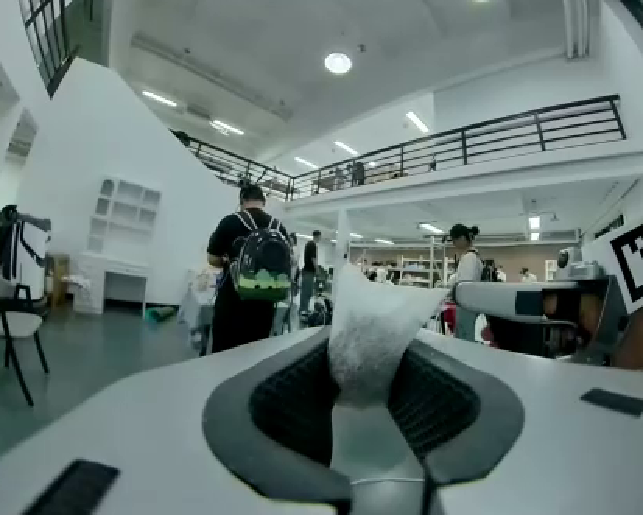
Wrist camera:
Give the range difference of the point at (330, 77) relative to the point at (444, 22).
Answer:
About 9.3 feet.
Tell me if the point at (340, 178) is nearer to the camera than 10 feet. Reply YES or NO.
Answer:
NO
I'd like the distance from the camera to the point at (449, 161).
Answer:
15.0 feet or so.
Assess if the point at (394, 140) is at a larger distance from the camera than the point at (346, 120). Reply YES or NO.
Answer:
YES
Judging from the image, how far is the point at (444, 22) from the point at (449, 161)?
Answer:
Straight line: 12.4 feet.
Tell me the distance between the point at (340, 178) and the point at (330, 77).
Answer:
Approximately 11.5 feet.
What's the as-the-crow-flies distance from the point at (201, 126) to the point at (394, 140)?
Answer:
29.8 feet
